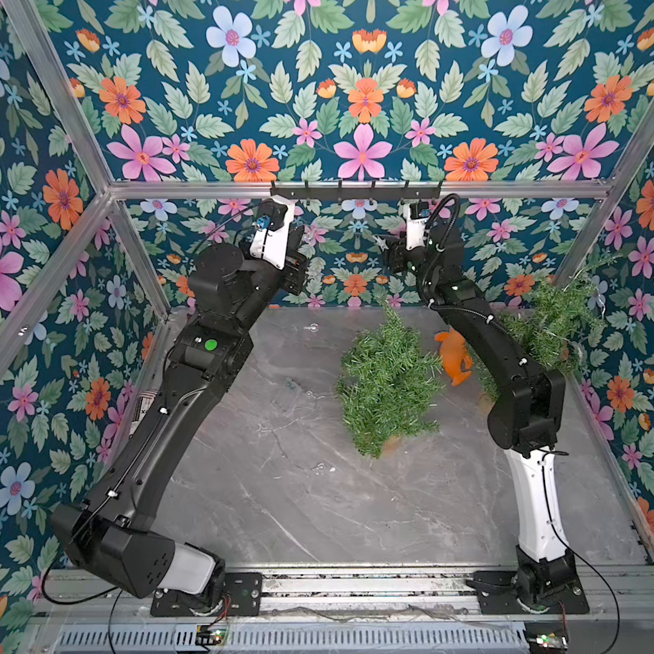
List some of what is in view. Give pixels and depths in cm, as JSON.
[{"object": "aluminium frame struts", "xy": [117, 194], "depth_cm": 94.6}]
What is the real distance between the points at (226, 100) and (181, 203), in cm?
28.2
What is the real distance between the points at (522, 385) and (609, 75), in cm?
66.7
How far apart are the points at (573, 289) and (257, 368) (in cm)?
76.2
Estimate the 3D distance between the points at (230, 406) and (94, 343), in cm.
35.1
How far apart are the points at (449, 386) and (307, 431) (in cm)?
38.7
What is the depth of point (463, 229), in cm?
106.0
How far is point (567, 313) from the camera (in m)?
0.709
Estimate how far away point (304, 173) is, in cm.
93.4
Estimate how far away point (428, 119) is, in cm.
84.0
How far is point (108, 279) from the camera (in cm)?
99.6
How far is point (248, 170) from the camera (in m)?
0.924
